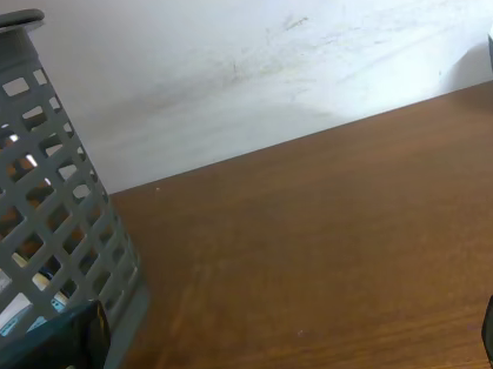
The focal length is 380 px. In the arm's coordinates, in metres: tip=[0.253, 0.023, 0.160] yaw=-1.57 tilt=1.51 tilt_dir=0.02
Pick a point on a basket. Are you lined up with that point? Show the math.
Basket: at (2, 206)
Spot straight below the gripper: below the picture
Offset right in the picture ≈ -0.207 m
Offset up in the picture ≈ 0.145 m
Picture right, in the arm's axes = (cos(yaw), sin(yaw)) = (cos(-1.57), sin(-1.57)) = (0.001, -1.000)
Picture up, in the arm's axes = (-sin(yaw), cos(yaw)) = (1.000, 0.001)
Move = offset right × picture right + offset up × picture up = -0.207 × (0.001, -1.000) + 0.145 × (1.000, 0.001) = (0.145, 0.207) m
Goal = tip + move = (0.253, 0.023) + (0.145, 0.207) = (0.398, 0.230) m
Length of the move = √(0.145² + 0.207²) = 0.253 m
Lined up (within 0.02 m)? 0.253 ≥ 0.02, so no
